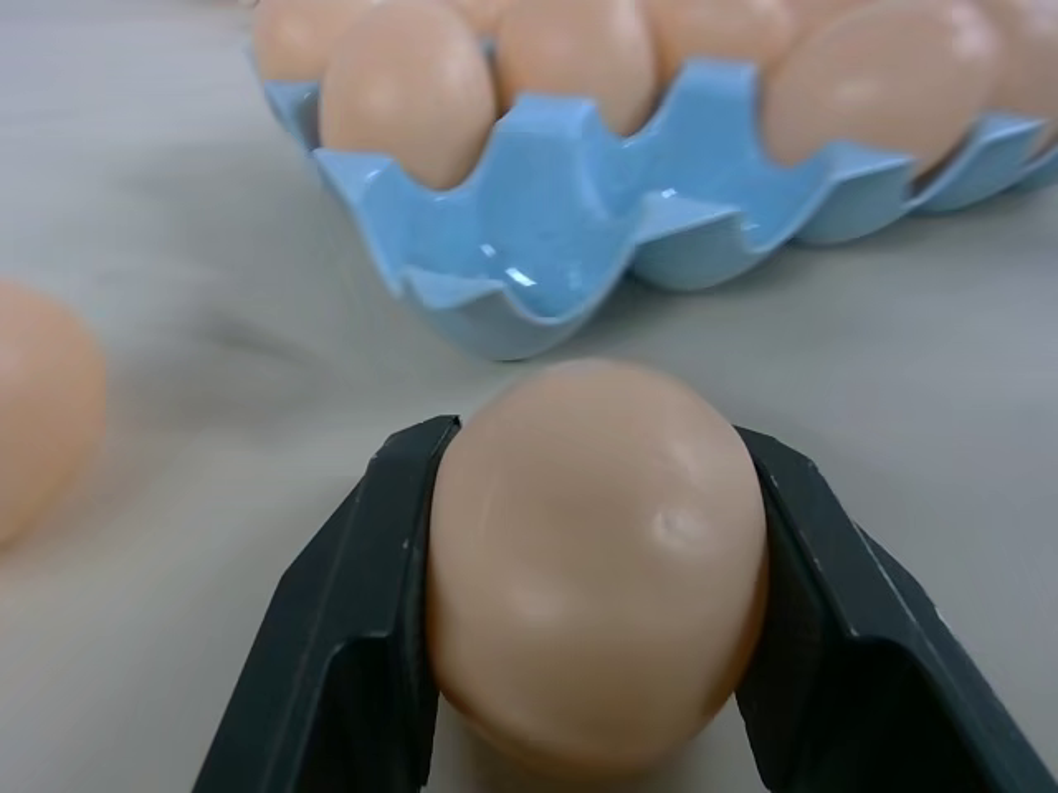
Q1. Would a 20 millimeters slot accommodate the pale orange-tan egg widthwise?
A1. No.

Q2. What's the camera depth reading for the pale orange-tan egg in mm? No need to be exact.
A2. Roughly 64 millimeters.

